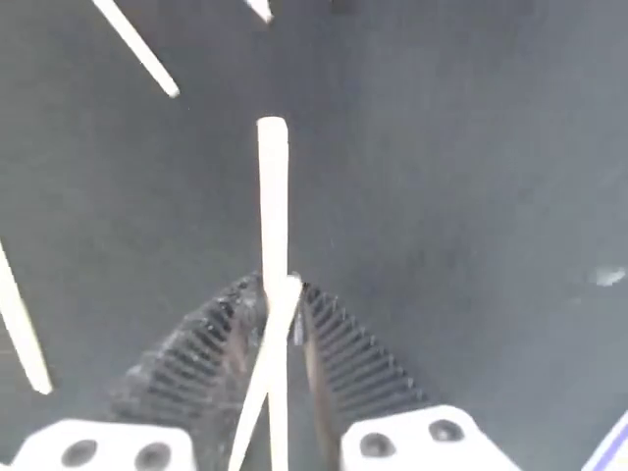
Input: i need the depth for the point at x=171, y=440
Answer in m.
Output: 0.073 m
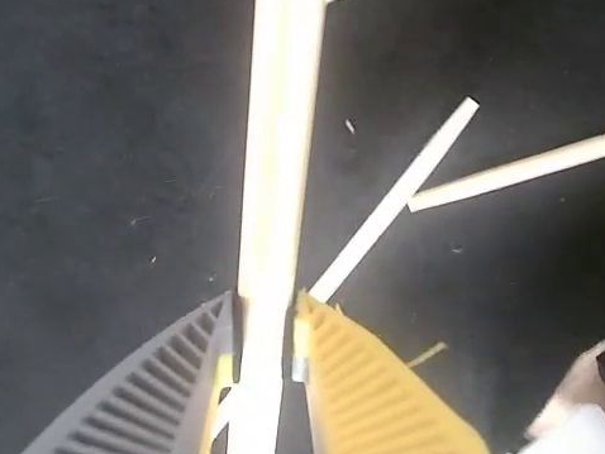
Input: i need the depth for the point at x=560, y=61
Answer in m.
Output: 0.158 m
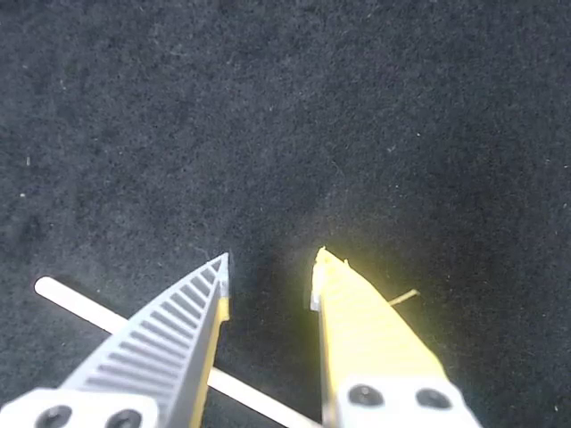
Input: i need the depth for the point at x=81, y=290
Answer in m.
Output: 0.146 m
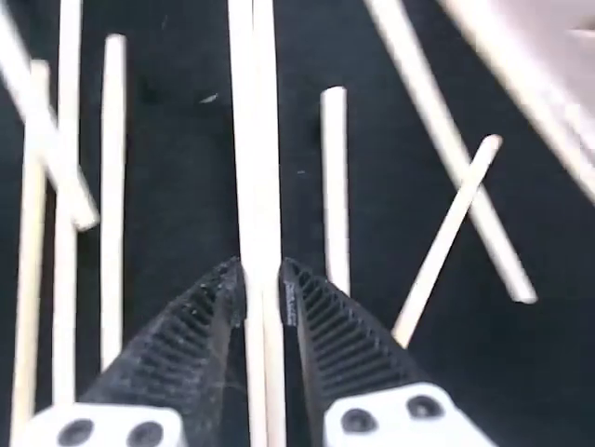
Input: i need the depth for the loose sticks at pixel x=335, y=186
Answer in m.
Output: 0.158 m
